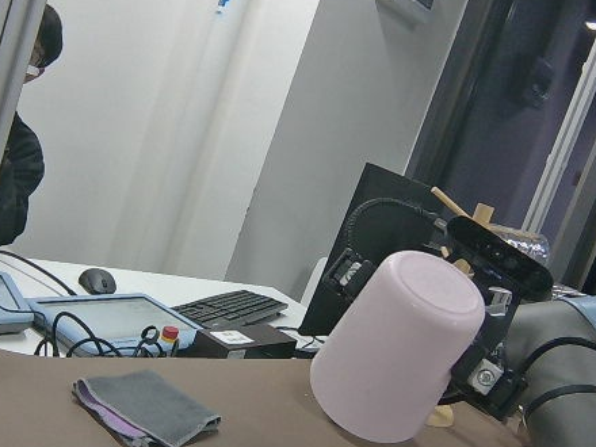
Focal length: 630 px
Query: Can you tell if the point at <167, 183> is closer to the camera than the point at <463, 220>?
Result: nope
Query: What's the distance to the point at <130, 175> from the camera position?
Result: 260 cm
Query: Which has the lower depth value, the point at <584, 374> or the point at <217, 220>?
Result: the point at <584, 374>
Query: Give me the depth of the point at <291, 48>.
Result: 250 cm
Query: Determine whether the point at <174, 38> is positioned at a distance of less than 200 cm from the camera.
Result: nope
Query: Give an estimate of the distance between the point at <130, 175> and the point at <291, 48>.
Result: 84 cm
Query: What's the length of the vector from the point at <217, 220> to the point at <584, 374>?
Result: 224 cm
